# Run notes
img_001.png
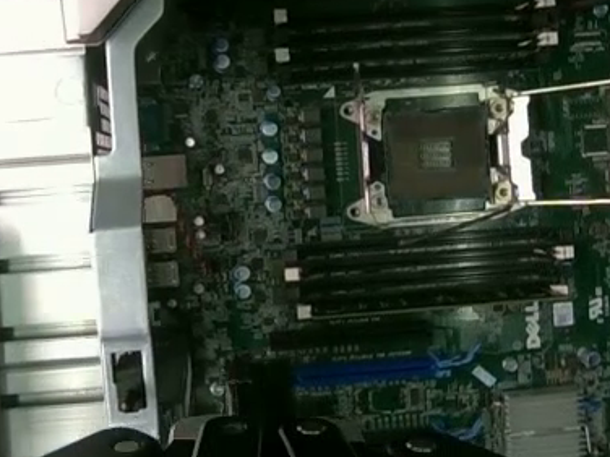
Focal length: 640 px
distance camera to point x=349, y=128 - 14.0 in
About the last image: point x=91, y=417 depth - 14.5 in
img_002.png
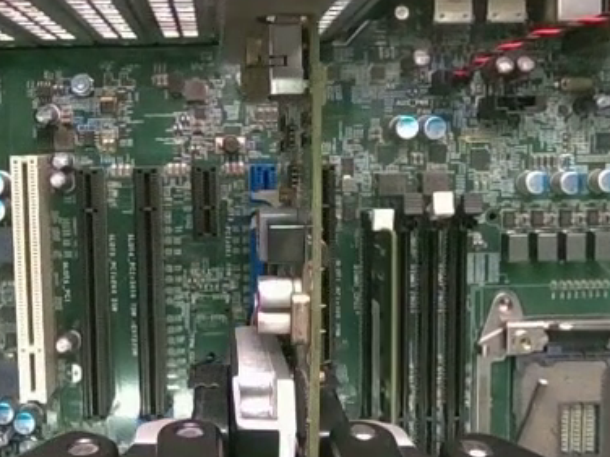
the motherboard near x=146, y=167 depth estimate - 8.6 in
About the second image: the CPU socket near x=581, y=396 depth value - 9.9 in
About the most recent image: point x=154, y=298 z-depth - 8.9 in
